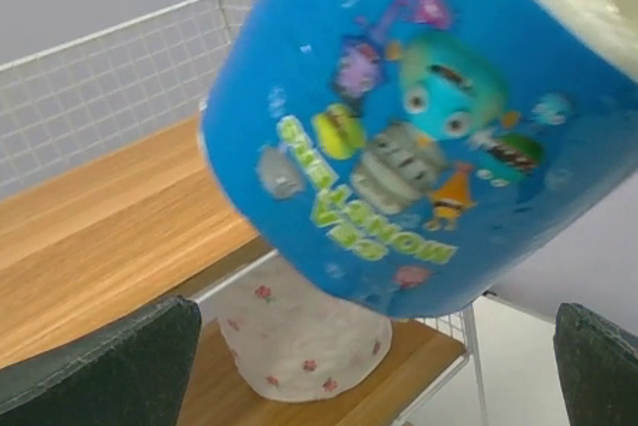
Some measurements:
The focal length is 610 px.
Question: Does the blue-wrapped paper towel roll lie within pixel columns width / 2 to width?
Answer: Yes

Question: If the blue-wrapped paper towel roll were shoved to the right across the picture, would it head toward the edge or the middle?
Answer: The edge

